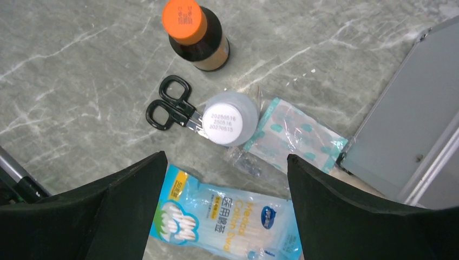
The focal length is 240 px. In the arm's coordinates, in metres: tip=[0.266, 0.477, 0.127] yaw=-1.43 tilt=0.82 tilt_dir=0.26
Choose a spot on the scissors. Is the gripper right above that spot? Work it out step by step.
Scissors: at (184, 115)
Where the gripper would land: (242, 140)
Error right in the image ≈ -0.064 m
Error up in the image ≈ 0.027 m
Image right, in the arm's axes = (cos(yaw), sin(yaw)) = (cos(-1.43), sin(-1.43)) = (0.140, -0.990)
Image up, in the arm's axes = (-sin(yaw), cos(yaw)) = (0.990, 0.140)
Move = error right × image right + error up × image up = -0.064 × (0.140, -0.990) + 0.027 × (0.990, 0.140) = (0.018, 0.067) m
Target = tip + move = (0.266, 0.477) + (0.018, 0.067) = (0.284, 0.544) m
Length of the move = √(0.018² + 0.067²) = 0.069 m
Lined up (within 0.02 m)? 0.069 ≥ 0.02, so no
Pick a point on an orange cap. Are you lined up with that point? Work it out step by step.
Orange cap: at (184, 16)
Where the gripper would land: (242, 140)
Error right in the image ≈ -0.030 m
Error up in the image ≈ 0.094 m
Image right, in the arm's axes = (cos(yaw), sin(yaw)) = (cos(-1.43), sin(-1.43)) = (0.140, -0.990)
Image up, in the arm's axes = (-sin(yaw), cos(yaw)) = (0.990, 0.140)
Move = error right × image right + error up × image up = -0.030 × (0.140, -0.990) + 0.094 × (0.990, 0.140) = (0.089, 0.043) m
Target = tip + move = (0.266, 0.477) + (0.089, 0.043) = (0.355, 0.520) m
Length of the move = √(0.089² + 0.043²) = 0.099 m
Lined up (within 0.02 m)? 0.099 ≥ 0.02, so no
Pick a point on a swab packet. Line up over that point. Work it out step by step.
Swab packet: at (231, 221)
Where the gripper would land: (242, 140)
Error right in the image ≈ -0.009 m
Error up in the image ≈ -0.088 m
Image right, in the arm's axes = (cos(yaw), sin(yaw)) = (cos(-1.43), sin(-1.43)) = (0.140, -0.990)
Image up, in the arm's axes = (-sin(yaw), cos(yaw)) = (0.990, 0.140)
Move = error right × image right + error up × image up = -0.009 × (0.140, -0.990) + (-0.088) × (0.990, 0.140) = (-0.088, -0.003) m
Target = tip + move = (0.266, 0.477) + (-0.088, -0.003) = (0.178, 0.474) m
Length of the move = √((-0.088)² + (-0.003)²) = 0.088 m
Lined up before the move (within 0.02 m)? 0.088 ≥ 0.02, so no
